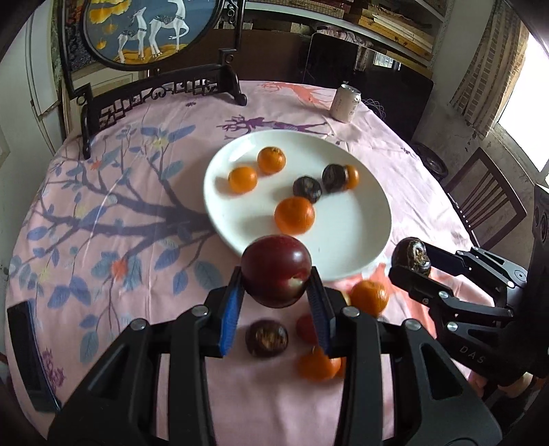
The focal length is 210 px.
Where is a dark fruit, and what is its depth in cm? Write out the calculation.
Position in the image: (275, 265)
Endpoints: (241, 271), (310, 271)
Span in pixels = 310 - 241 = 69 px
Real span: about 3.5 cm
Distance from the camera = focal length * real span / span in pixels = 210 * 3.5 / 69 = 10.7 cm
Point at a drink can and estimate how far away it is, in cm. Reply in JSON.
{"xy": [346, 101], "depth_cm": 43.0}
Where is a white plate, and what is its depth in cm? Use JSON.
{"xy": [349, 233], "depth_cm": 26.7}
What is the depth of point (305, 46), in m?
0.83
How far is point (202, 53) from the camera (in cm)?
78.5
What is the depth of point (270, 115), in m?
0.43
